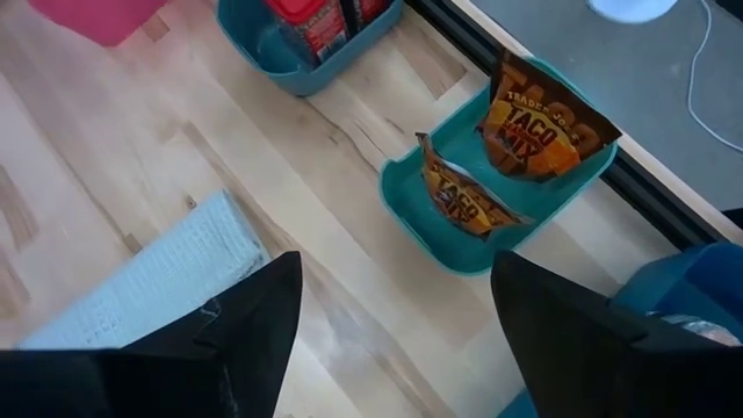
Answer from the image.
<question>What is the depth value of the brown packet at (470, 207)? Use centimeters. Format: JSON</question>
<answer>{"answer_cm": 24}</answer>
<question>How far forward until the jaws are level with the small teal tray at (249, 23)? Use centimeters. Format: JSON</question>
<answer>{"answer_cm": 28}</answer>
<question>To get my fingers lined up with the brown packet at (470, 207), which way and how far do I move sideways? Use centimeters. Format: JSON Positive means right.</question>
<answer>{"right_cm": 5}</answer>
